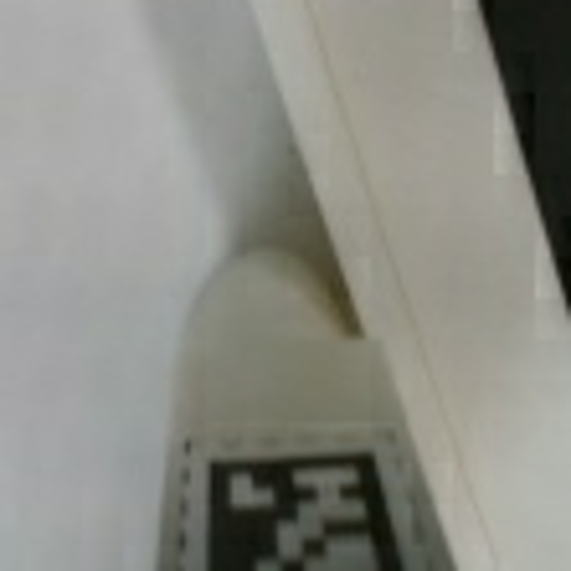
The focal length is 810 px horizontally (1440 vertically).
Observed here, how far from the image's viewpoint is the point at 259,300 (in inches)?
5.32

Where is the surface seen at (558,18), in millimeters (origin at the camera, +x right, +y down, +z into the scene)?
(49, -27, 148)

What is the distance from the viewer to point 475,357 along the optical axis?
0.412 ft

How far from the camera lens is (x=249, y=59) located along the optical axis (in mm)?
140

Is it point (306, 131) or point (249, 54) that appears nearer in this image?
point (306, 131)

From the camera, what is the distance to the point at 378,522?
7.9 cm

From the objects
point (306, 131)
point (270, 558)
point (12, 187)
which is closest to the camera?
point (270, 558)

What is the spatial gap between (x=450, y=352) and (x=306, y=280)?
2.7cm

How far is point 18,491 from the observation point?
5.78 inches

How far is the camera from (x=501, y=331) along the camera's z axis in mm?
125

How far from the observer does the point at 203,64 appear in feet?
0.458

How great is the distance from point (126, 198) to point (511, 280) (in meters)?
0.065

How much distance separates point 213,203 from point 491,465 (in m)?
0.053

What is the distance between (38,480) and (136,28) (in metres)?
0.050

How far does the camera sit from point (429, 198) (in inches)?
4.77

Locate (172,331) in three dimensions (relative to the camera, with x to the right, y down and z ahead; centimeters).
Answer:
(-2.0, 0.5, 14.6)

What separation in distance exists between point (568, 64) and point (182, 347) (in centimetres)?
7.5

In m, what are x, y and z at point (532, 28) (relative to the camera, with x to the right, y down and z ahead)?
(0.044, -0.026, 0.148)

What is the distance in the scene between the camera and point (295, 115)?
0.117 meters

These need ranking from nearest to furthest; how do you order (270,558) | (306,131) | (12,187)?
1. (270,558)
2. (306,131)
3. (12,187)

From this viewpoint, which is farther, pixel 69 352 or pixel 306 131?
pixel 69 352

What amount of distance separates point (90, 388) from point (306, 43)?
5.7 cm

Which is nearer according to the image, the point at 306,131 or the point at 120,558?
the point at 306,131
